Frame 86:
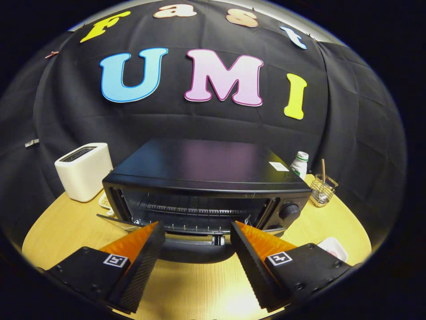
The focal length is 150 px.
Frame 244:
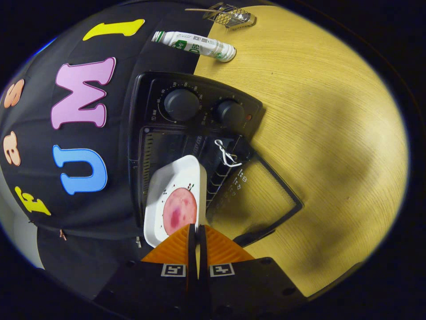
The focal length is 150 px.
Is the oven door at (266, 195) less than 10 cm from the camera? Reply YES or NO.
NO.
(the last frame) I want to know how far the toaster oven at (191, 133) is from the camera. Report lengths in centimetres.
Around 17.6 cm.
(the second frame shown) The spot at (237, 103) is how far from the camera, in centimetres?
I'd estimate 17.1 cm.
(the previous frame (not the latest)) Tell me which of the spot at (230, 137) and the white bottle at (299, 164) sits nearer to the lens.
The white bottle at (299, 164), I think.
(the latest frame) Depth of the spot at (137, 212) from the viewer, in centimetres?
About 23.7 cm.
